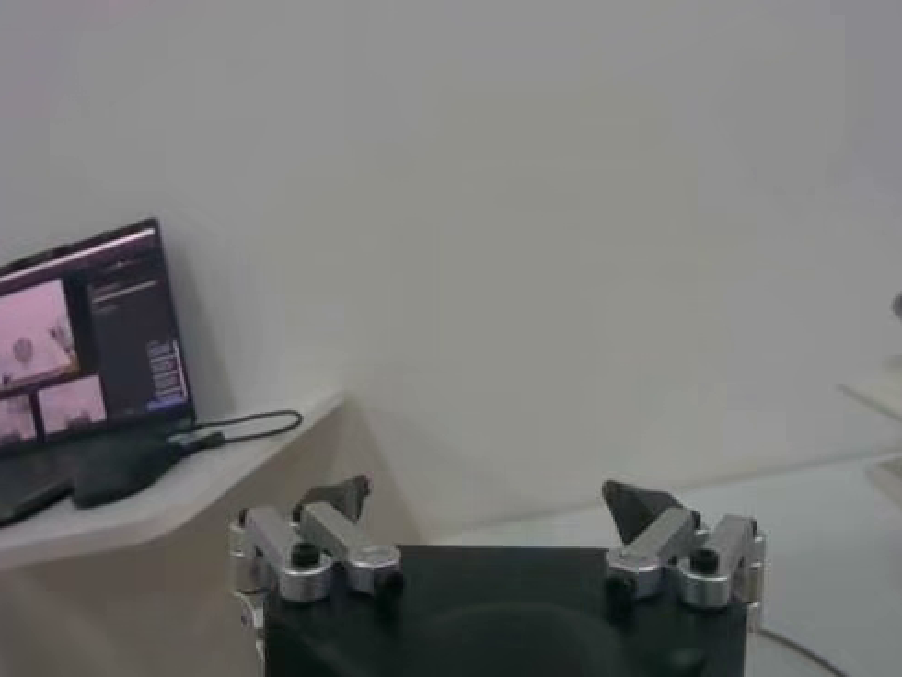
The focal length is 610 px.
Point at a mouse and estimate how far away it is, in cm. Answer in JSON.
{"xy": [120, 471], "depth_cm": 48.1}
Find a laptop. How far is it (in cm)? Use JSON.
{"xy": [59, 330], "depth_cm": 76.1}
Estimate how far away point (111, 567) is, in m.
0.854
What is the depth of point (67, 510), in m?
0.481
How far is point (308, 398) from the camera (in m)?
0.745
